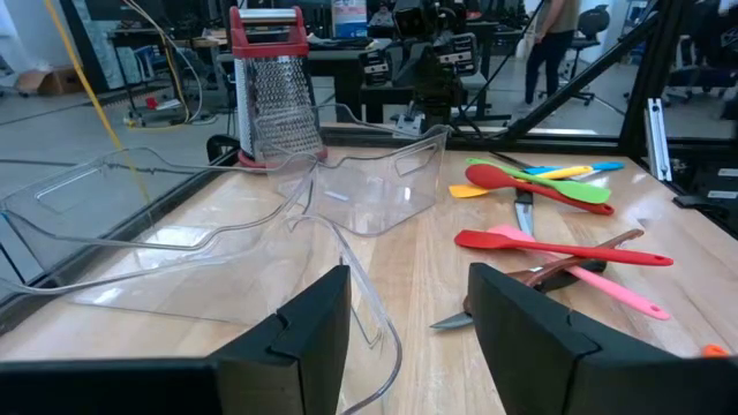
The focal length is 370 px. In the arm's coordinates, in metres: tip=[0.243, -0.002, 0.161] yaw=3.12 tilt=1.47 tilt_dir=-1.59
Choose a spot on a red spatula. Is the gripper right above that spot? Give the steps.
Red spatula: pixel (469, 238)
Where the gripper would land: below the image
Offset right in the image ≈ 0.101 m
Offset up in the image ≈ 0.288 m
Image right, in the arm's axes = (cos(yaw), sin(yaw)) = (cos(3.12), sin(3.12)) = (-1.000, 0.022)
Image up, in the arm's axes = (-sin(yaw), cos(yaw)) = (-0.022, -1.000)
Move = offset right × image right + offset up × image up = 0.101 × (-1.000, 0.022) + 0.288 × (-0.022, -1.000) = (-0.107, -0.286) m
Target = tip + move = (0.243, -0.002) + (-0.107, -0.286) = (0.136, -0.288) m
Distance to move = √((-0.107)² + (-0.286)²) = 0.305 m
Lined up (within 0.02 m)? 0.305 ≥ 0.02, so no
